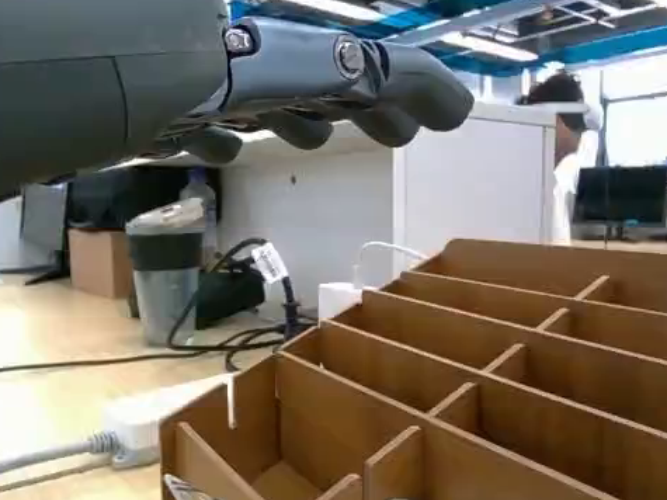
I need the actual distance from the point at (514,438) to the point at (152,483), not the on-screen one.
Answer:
Around 0.22 metres.
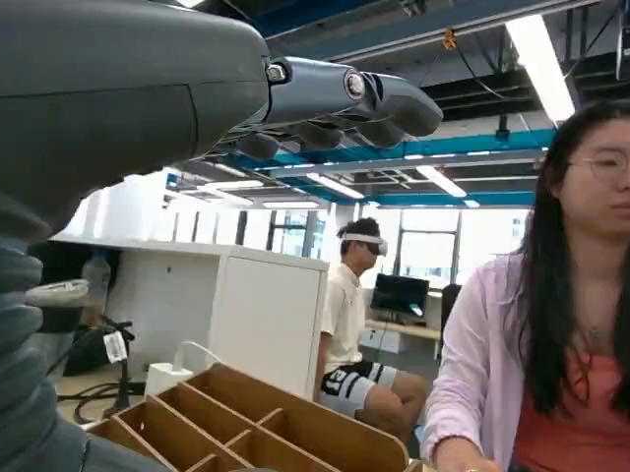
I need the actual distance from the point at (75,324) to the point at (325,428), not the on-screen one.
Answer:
Around 0.51 metres.
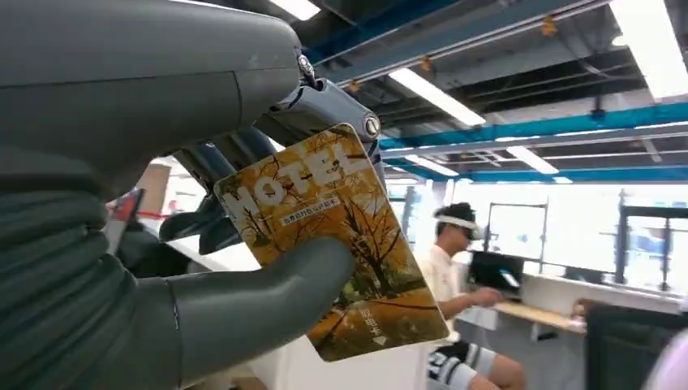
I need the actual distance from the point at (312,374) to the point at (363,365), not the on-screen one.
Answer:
Around 0.06 metres.
